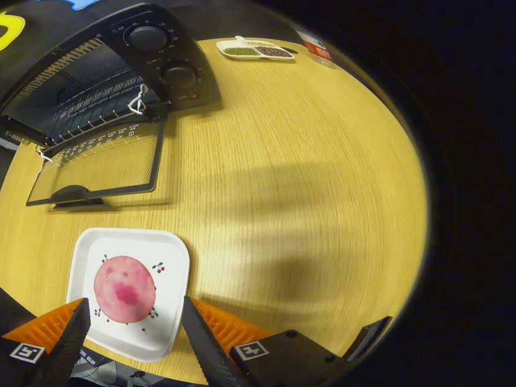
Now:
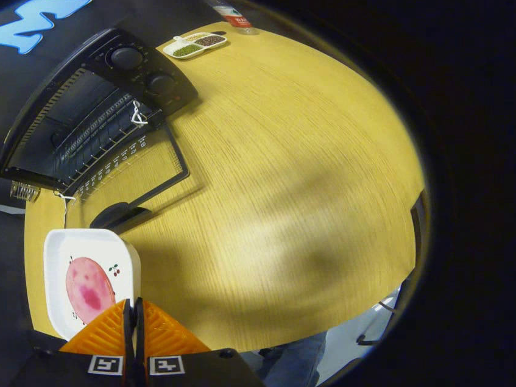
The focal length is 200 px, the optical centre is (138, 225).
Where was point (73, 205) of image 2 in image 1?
[49, 166]
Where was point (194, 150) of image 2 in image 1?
[183, 158]
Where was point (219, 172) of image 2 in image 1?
[193, 194]
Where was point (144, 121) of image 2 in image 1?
[140, 110]
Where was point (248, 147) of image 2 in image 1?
[239, 179]
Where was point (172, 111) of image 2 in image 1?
[183, 107]
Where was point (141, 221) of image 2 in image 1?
[98, 210]
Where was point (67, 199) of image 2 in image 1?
[45, 159]
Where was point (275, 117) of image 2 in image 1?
[291, 158]
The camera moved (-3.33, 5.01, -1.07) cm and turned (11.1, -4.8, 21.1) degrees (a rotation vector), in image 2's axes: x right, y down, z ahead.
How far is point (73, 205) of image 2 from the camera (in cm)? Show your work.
In image 1: (49, 166)
Lens distortion: too large to triangulate
Depth by eye ≈ 43.0 cm
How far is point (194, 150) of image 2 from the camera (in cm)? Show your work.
In image 1: (183, 158)
Lens distortion: too large to triangulate
Depth by eye ≈ 24.6 cm
